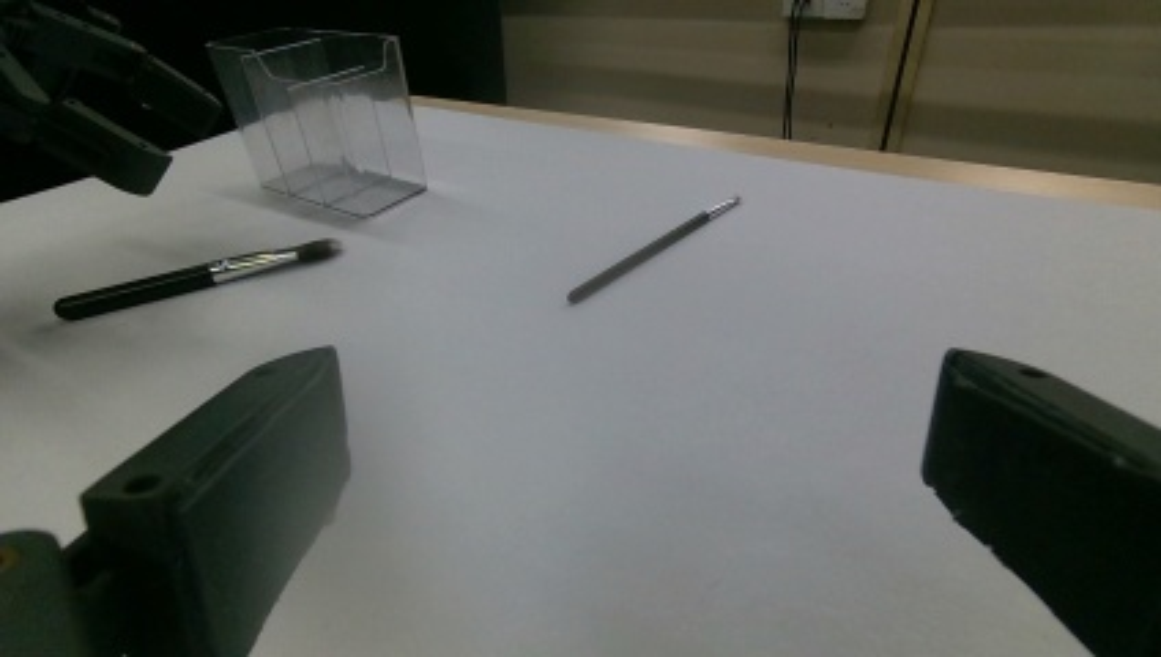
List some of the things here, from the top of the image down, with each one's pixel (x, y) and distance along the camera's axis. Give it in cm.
- clear plastic container: [324, 119]; 35.1 cm
- black makeup brush: [217, 272]; 32.6 cm

